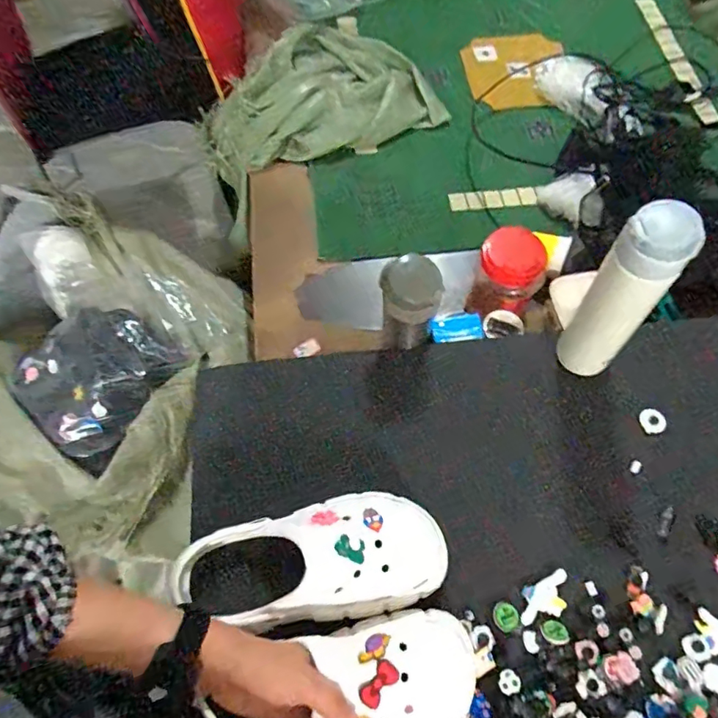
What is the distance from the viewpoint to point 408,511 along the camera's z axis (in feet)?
1.544

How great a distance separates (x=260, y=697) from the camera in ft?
1.231

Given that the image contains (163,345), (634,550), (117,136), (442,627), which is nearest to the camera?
(442,627)

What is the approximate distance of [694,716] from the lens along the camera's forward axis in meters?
0.432

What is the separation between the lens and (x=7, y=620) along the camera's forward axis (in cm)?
32.2

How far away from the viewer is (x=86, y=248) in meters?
0.930

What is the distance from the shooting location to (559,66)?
972mm

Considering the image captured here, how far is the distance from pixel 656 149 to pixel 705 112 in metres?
0.161

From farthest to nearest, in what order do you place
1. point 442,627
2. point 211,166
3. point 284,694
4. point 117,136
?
point 117,136 > point 211,166 > point 442,627 > point 284,694

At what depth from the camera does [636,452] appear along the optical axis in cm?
56.5

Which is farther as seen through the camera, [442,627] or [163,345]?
[163,345]

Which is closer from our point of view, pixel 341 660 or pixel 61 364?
pixel 341 660

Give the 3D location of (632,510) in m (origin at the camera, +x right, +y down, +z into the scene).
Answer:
(0.300, 0.166, 0.536)

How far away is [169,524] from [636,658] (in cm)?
66.8

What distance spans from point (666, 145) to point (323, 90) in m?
0.606

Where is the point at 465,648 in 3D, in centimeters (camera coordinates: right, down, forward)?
(9.6, 26.0, 44.0)

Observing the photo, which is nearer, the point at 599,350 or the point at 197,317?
the point at 599,350

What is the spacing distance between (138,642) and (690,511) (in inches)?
21.45

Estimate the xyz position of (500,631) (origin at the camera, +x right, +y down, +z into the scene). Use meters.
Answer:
(0.140, 0.269, 0.482)

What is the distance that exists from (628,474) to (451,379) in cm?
23.1

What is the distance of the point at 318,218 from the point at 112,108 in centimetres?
60.5

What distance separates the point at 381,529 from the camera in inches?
17.94

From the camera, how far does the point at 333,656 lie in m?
0.395
